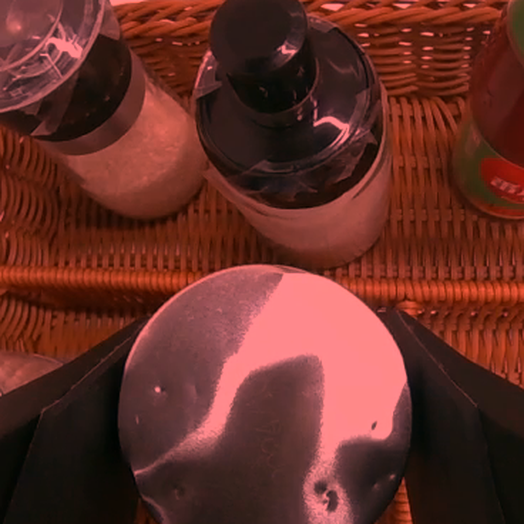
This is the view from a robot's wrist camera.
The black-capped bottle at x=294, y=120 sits 2 inches from the gripper's fingertips.
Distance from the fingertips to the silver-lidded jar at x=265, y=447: 2 inches.
